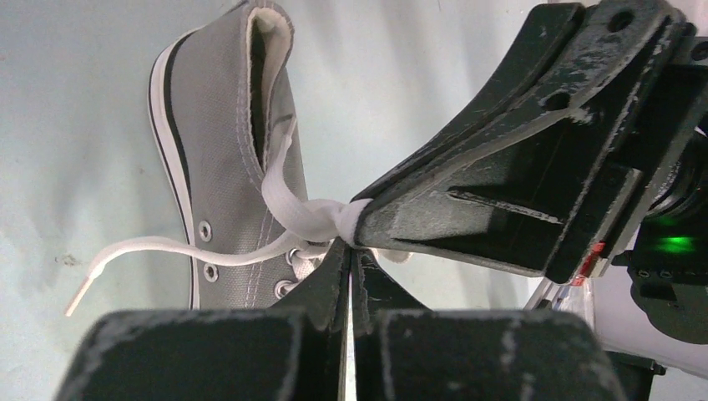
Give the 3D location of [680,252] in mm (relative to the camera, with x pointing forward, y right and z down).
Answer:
(188, 171, 27)

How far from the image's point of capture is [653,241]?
0.200 metres

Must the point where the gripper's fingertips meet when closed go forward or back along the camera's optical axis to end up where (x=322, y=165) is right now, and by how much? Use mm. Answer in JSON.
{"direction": "forward", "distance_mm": 85}

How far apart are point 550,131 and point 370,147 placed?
0.146 metres

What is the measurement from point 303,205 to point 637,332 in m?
0.781

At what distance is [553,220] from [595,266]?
24mm

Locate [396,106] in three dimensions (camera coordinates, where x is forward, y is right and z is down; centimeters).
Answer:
(27.9, 3.1, -7.4)

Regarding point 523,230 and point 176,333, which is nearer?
point 176,333

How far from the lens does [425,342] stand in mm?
32

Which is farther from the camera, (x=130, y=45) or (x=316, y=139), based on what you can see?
(x=316, y=139)

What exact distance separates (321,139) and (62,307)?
15.6 centimetres

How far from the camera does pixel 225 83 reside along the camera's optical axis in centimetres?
13.0

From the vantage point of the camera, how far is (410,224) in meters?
0.121

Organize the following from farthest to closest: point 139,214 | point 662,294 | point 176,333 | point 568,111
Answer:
point 662,294 > point 139,214 > point 568,111 > point 176,333

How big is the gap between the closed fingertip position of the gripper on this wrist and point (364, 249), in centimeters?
2.6

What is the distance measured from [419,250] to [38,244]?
150 millimetres

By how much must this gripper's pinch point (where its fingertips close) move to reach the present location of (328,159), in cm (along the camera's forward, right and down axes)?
(8.8, -1.6, -4.6)

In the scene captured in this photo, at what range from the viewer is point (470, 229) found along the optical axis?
134 millimetres

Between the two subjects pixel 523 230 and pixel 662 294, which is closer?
pixel 523 230

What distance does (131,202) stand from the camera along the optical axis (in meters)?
0.163

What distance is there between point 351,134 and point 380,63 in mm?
61

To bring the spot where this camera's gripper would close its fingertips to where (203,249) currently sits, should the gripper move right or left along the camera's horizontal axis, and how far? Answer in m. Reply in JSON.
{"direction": "left", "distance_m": 0.060}

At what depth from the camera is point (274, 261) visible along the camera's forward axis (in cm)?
14.6

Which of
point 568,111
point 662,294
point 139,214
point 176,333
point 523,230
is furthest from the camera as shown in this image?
point 662,294

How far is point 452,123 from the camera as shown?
0.136 metres

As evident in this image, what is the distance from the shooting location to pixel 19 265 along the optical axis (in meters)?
0.139

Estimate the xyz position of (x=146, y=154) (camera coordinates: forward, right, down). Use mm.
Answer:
(166, -98, -22)
